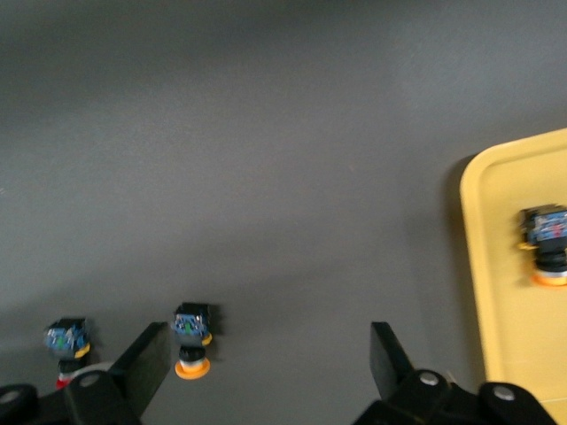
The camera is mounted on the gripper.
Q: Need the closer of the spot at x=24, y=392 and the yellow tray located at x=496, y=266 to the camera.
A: spot at x=24, y=392
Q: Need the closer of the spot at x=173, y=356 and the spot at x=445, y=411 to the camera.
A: spot at x=445, y=411
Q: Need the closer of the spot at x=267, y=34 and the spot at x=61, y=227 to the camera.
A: spot at x=267, y=34
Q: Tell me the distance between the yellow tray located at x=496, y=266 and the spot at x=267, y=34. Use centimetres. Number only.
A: 33.1
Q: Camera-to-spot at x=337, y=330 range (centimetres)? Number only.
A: 39.3
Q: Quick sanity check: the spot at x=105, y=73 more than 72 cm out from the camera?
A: no
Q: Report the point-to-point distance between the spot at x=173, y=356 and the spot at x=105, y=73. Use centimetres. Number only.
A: 33.0
